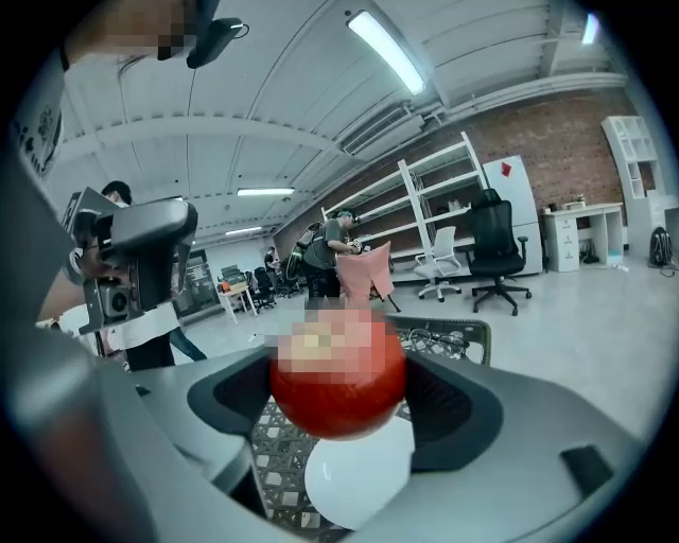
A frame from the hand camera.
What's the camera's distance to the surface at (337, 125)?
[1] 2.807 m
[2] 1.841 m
[2] 1.841 m

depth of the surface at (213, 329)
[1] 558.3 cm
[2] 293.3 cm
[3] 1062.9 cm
[2] 293.3 cm

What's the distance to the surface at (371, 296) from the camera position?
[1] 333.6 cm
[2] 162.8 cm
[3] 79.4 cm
[2] 162.8 cm

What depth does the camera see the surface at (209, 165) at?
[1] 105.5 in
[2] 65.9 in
[2] 65.9 in

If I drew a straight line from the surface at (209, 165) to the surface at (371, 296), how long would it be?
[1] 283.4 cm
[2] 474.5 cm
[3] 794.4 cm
[1] 283.4 cm

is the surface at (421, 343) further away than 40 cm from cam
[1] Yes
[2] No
[2] No

